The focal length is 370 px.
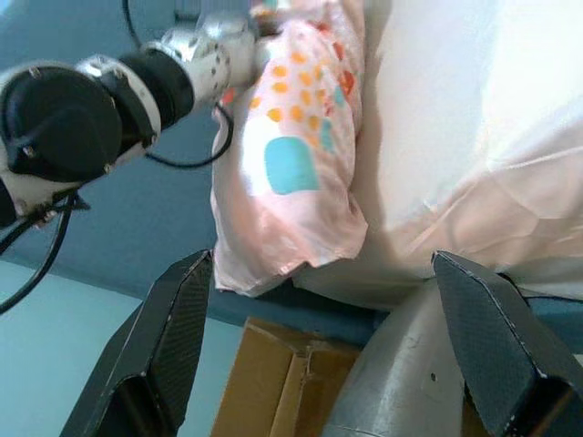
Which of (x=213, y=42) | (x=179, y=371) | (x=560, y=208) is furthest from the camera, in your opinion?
(x=213, y=42)

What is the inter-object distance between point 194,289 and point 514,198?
9.02 inches

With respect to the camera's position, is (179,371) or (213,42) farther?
(213,42)

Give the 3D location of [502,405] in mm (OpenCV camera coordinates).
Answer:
(43, 40, 74)

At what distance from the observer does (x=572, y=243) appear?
247mm

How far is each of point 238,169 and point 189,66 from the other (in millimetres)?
89

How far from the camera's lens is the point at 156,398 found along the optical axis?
69 millimetres

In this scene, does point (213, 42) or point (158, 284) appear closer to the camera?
point (158, 284)

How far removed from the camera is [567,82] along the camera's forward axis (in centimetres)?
19.9

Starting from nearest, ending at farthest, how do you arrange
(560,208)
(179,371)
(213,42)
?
(179,371), (560,208), (213,42)

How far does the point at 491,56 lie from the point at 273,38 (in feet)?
0.626

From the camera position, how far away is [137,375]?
0.065 metres

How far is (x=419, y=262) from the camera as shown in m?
0.316

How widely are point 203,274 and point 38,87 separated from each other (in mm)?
153

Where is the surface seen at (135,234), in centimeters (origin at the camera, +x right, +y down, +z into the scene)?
(-23.3, 3.2, 54.6)

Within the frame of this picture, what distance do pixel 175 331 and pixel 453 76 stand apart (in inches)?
12.09

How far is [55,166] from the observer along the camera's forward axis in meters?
0.189

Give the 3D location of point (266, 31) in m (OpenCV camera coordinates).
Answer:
(-0.025, -0.182, 0.365)

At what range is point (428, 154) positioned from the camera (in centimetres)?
29.5

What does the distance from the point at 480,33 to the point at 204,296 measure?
1.013 feet

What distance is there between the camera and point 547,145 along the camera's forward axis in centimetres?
20.8

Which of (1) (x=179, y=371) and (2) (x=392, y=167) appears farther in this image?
(2) (x=392, y=167)

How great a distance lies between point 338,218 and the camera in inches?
11.10
